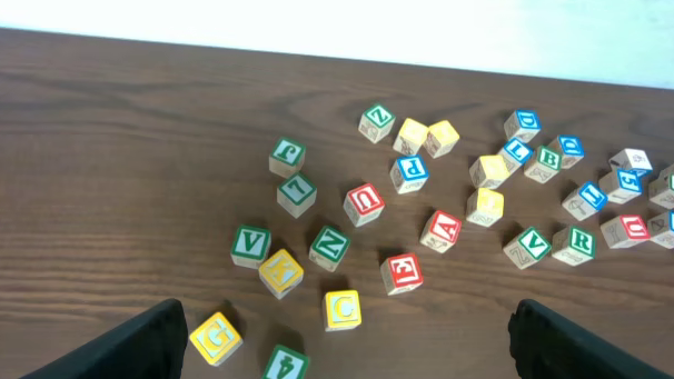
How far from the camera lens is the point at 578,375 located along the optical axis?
0.222ft

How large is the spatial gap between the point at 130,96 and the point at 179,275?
9.19 inches

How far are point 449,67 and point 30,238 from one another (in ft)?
1.794

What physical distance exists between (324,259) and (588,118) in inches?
18.28

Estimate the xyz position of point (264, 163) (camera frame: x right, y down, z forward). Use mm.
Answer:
(-82, -29, 413)

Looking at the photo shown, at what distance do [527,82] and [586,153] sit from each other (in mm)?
138

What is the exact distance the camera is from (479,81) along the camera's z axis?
0.531 metres

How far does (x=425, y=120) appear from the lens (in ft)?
1.569

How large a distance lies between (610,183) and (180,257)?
0.513 m

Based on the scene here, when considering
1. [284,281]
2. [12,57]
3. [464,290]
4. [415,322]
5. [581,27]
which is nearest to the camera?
[284,281]

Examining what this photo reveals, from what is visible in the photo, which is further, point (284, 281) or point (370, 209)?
point (370, 209)

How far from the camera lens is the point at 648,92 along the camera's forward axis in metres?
0.578

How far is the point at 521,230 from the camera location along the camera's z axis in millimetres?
417

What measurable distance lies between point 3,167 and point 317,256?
0.330 meters

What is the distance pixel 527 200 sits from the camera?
0.439 meters

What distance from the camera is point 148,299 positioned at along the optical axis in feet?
1.078

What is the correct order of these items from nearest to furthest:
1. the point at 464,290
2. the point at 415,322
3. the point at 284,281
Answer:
1. the point at 284,281
2. the point at 415,322
3. the point at 464,290

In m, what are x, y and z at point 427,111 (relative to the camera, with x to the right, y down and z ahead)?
(0.123, -0.105, 0.487)

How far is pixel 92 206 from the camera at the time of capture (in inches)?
14.31

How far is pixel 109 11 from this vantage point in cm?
44.8

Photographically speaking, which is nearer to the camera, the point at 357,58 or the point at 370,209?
the point at 370,209

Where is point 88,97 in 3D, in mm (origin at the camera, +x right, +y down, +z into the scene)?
(-289, -107, 425)

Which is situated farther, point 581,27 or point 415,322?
point 581,27
